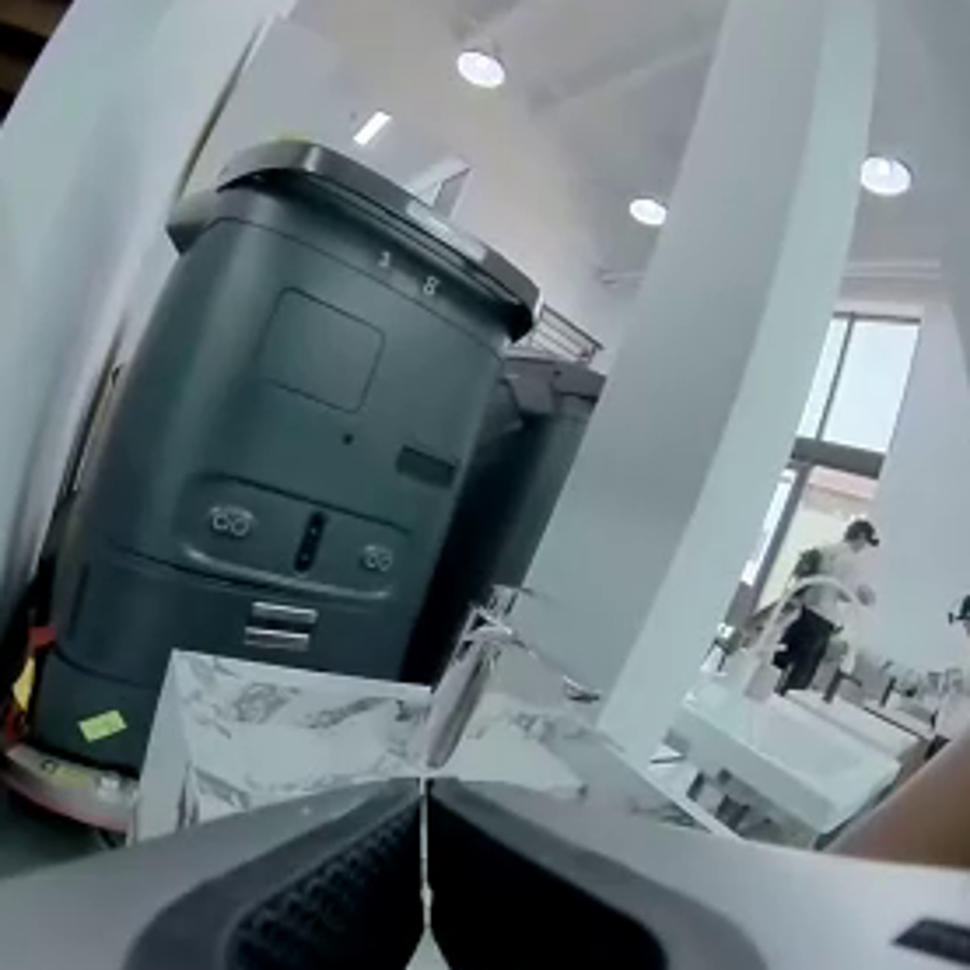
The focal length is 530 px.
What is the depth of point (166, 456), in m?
0.631
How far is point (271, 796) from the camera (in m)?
0.324
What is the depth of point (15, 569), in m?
0.829
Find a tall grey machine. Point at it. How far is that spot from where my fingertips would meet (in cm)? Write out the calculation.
Where the fingertips would meet: at (455, 765), depth ≈ 11.0 cm
Tall grey machine: at (320, 460), depth ≈ 70.8 cm
Ahead = object depth - fingertip depth = 70.8 - 11.0 = 59.8 cm
Right of the fingertips ≈ -14.2 cm
Down from the fingertips ≈ -13.7 cm
Total distance = sqrt(ahead^2 + right^2 + down^2) = sqrt(59.8^2 + (-14.2)^2 + (-13.7)^2) = 63.0 cm
